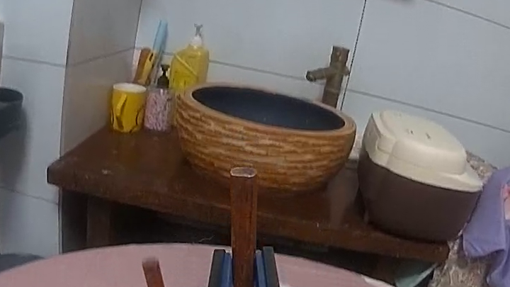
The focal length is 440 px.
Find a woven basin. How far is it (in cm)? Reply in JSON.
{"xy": [292, 139], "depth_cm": 75.8}
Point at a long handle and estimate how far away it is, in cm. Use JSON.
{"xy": [244, 188], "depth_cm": 10.6}
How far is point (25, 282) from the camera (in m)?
0.454
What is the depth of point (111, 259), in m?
0.544
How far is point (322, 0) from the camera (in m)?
1.079
